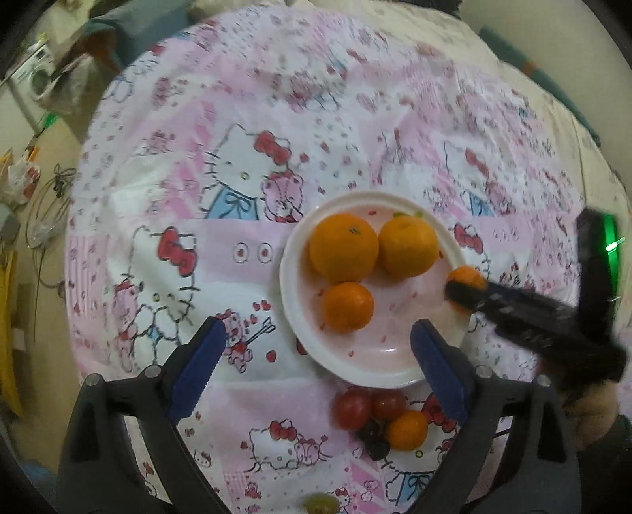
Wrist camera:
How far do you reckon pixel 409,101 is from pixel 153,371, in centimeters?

Just about 42.8 centimeters.

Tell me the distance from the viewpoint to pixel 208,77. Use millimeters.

Around 272 millimeters.

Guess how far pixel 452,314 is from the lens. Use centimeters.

The depth is 22.1 centimeters.

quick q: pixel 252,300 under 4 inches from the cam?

no

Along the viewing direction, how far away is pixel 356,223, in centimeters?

Around 20.2 centimeters.

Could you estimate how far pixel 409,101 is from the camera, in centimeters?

I'd estimate 31.3 centimeters.

